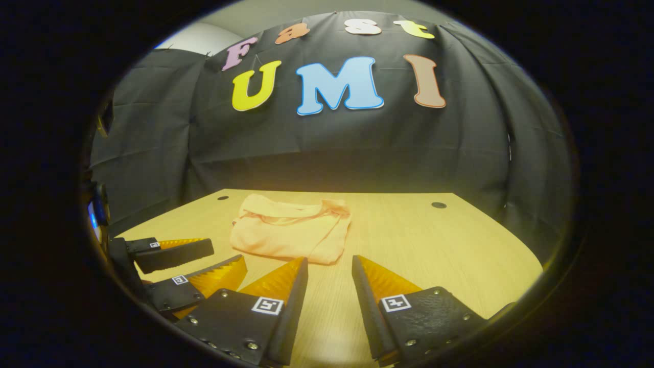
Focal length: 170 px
In three-dimensional space, how far apart are pixel (342, 125) and the shirt at (291, 232), in cm?
Around 46.4 cm, point to point.
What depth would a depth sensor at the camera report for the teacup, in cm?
I can't find the teacup in this picture.
What distance separates pixel (192, 170) from the camera, in cm?
Roughly 80.0 cm from the viewpoint.
Depth estimate for pixel (263, 105), please. In cm, please.
It's 61.8 cm away.
